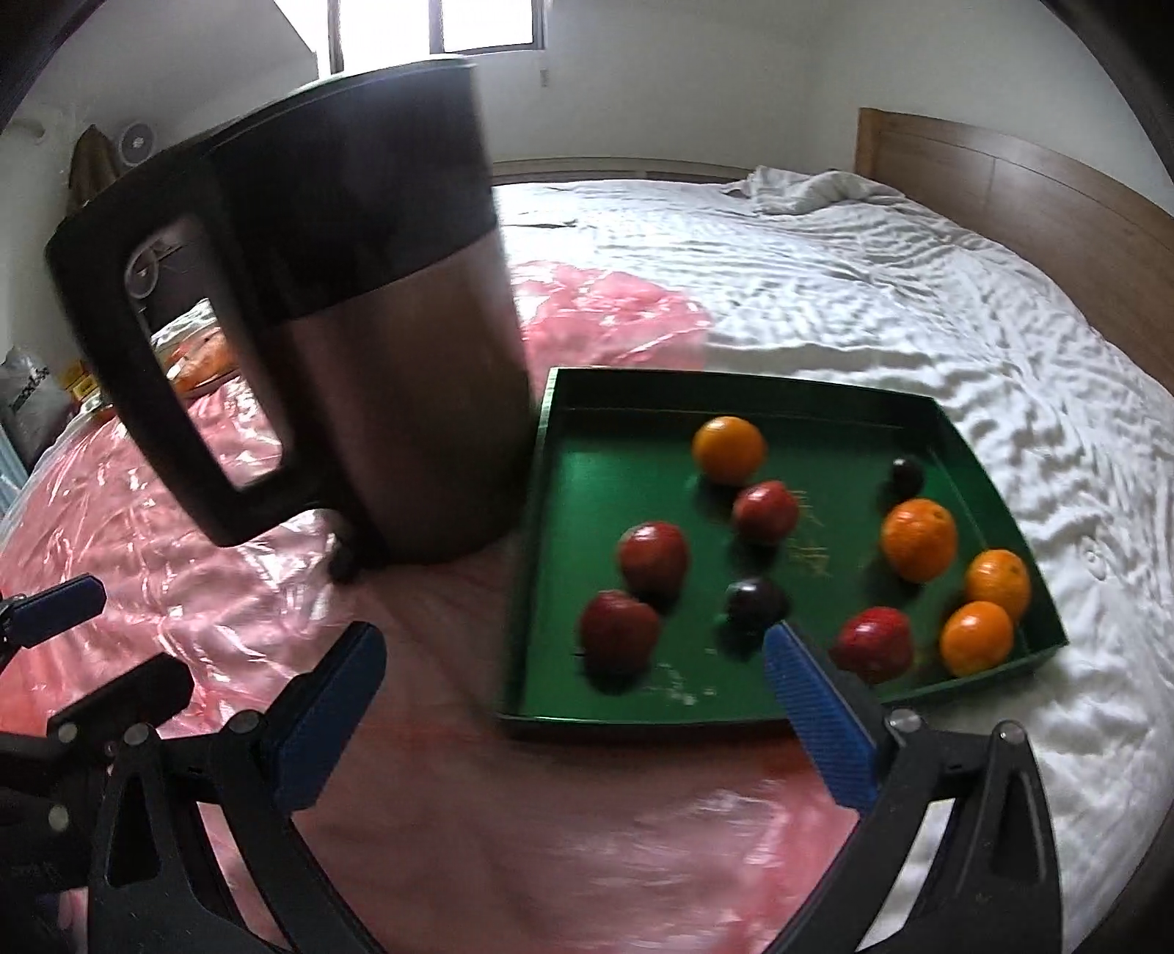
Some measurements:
Sweeping a vertical line from the image's left edge toward its right, would it reach the large orange seen at (919, 534) before the apple seen at (617, 627)? Answer: no
If I add a logo on one half, which half keeps it off the large orange seen at (919, 534), right or left? Answer: left
